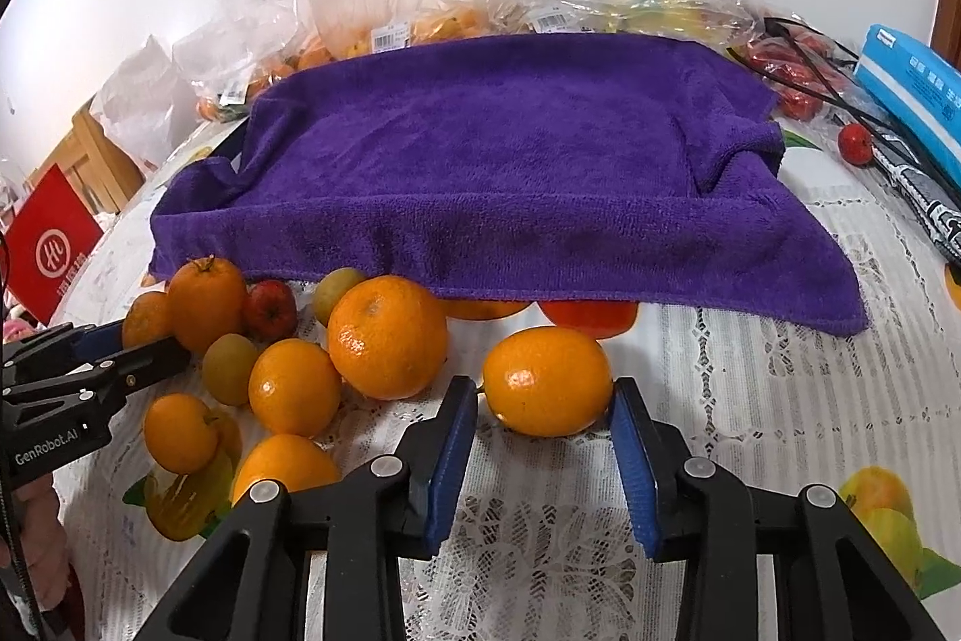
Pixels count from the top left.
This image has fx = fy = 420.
Moving the small dark red fruit seen at x=856, y=141 toward the oval fruit seen at x=548, y=382: is that a move to the left or to the right in this view?
=> left
If the robot picked up the small dark red fruit seen at x=856, y=141, would it need to carry it left or right to reach the purple towel seen at x=555, y=165?
=> left
Based on the photo, is the oval fruit seen at x=548, y=382 too wide to grip with fingers that open to 50 mm? (yes/no)
=> no
The small dark red fruit seen at x=856, y=141 is staying where it is; to get the oval fruit seen at x=548, y=382 there, must it go farther from the camera or closer to it?
=> farther
